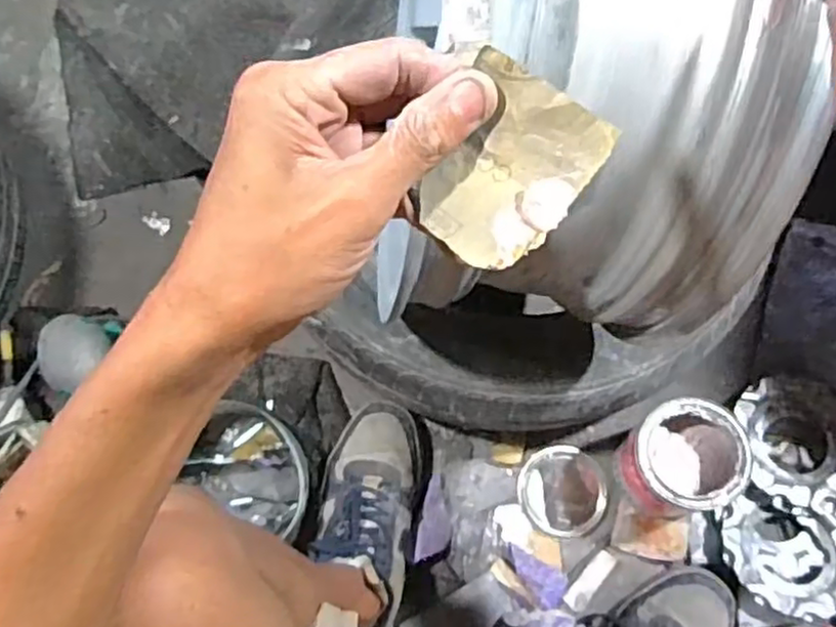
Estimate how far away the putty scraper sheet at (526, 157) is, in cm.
24.8
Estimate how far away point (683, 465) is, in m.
0.707
